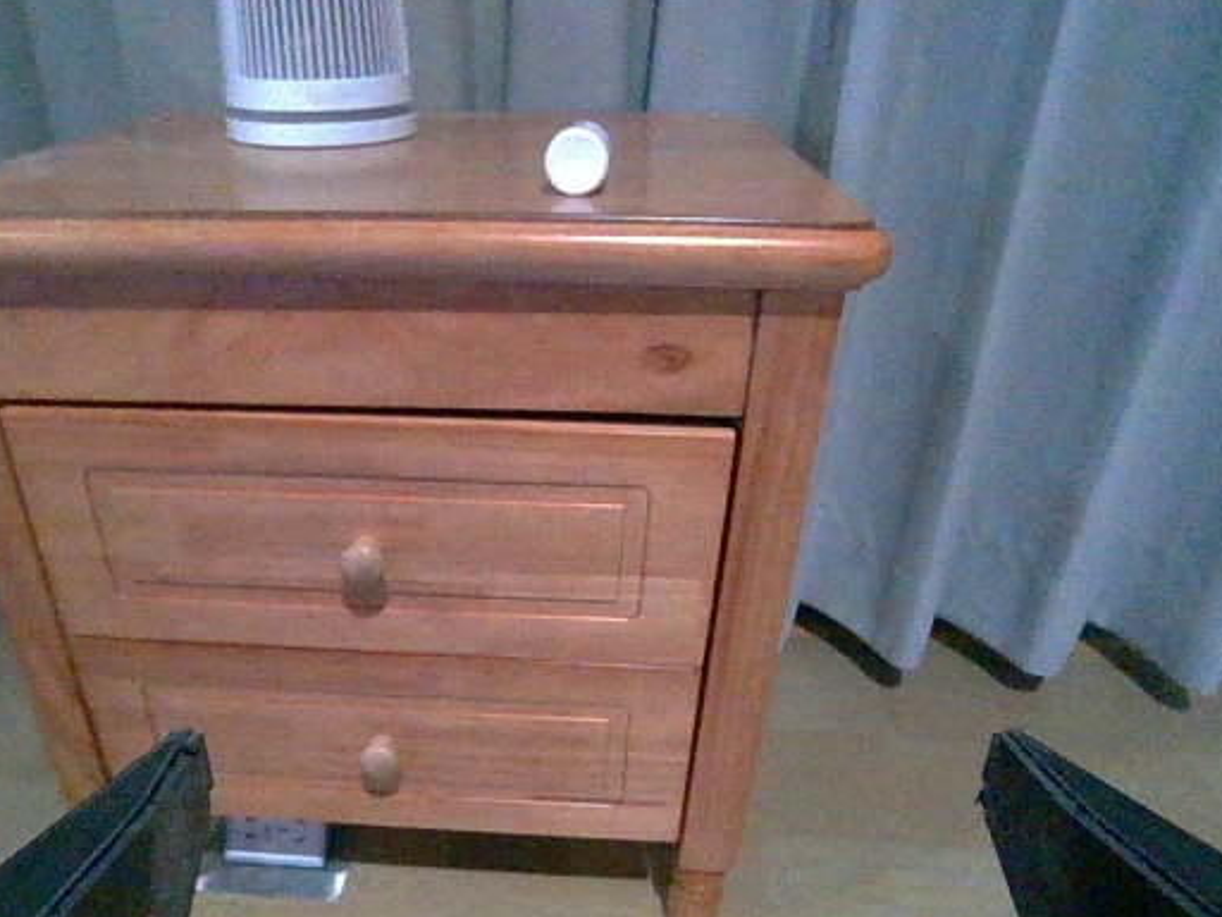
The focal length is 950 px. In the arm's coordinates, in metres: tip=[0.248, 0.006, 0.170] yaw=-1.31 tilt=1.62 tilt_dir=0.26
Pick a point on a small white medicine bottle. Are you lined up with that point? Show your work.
Small white medicine bottle: at (578, 158)
Where the gripper would land, going straight down: below the image
Error right in the image: about 0.024 m
Error up in the image: about 0.420 m
Image right, in the arm's axes = (cos(yaw), sin(yaw)) = (cos(-1.31), sin(-1.31)) = (0.258, -0.966)
Image up, in the arm's axes = (-sin(yaw), cos(yaw)) = (0.966, 0.258)
Move = error right * image right + error up * image up = 0.024 * (0.258, -0.966) + 0.420 * (0.966, 0.258) = (0.412, 0.085) m
New position = tip + move = (0.248, 0.006) + (0.412, 0.085) = (0.660, 0.091) m
Distance to move = sqrt(0.412^2 + 0.085^2) = 0.421 m
Lined up (within 0.02 m)? 0.421 >= 0.02, so no
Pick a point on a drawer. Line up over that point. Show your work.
Drawer: at (366, 540)
Where the gripper would land, going straight down: below the image
Error right in the image: about -0.093 m
Error up in the image: about 0.383 m
Image right, in the arm's axes = (cos(yaw), sin(yaw)) = (cos(-1.31), sin(-1.31)) = (0.258, -0.966)
Image up, in the arm's axes = (-sin(yaw), cos(yaw)) = (0.966, 0.258)
Move = error right * image right + error up * image up = -0.093 * (0.258, -0.966) + 0.383 * (0.966, 0.258) = (0.346, 0.189) m
New position = tip + move = (0.248, 0.006) + (0.346, 0.189) = (0.594, 0.195) m
Distance to move = sqrt(0.346^2 + 0.189^2) = 0.394 m
Already lined up (within 0.02 m)? 0.394 >= 0.02, so no
